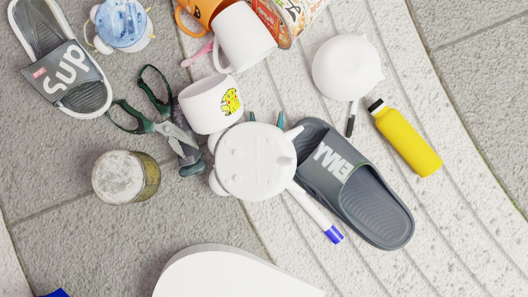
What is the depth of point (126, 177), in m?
0.59
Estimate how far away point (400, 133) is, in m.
0.60
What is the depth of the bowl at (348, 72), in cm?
62.1
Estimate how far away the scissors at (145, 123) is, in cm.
63.8
